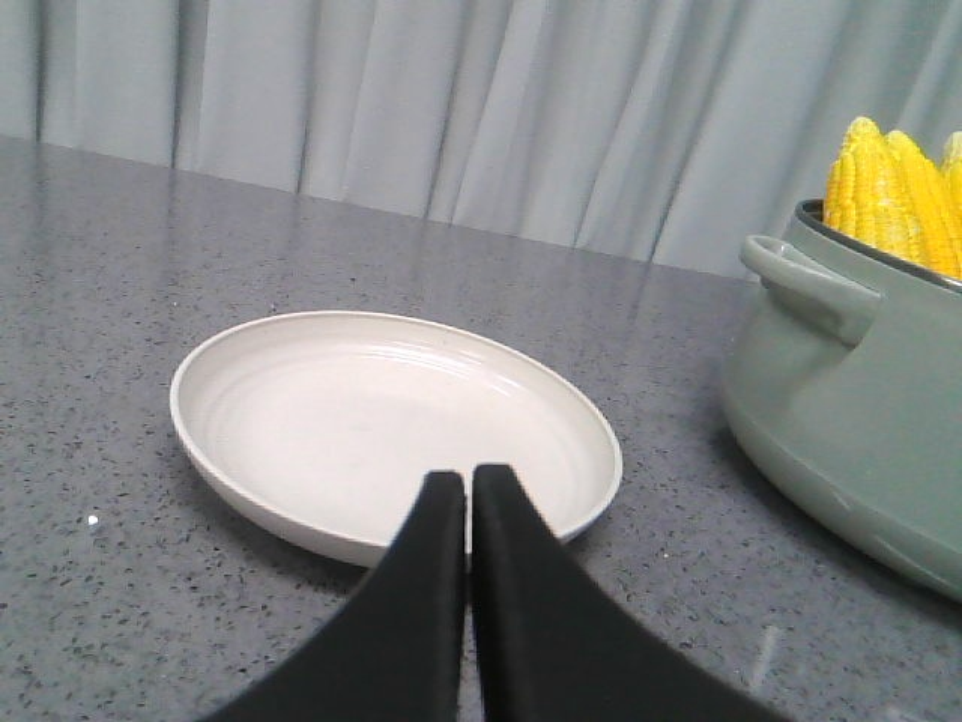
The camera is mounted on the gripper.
**Which sideways direction, left or right, would not bring the gripper nearer to the corn as the camera sees it?**
Left

**For a person standing where the camera is and facing the same way, which hand, right or left, is nearer to the corn?**
Right

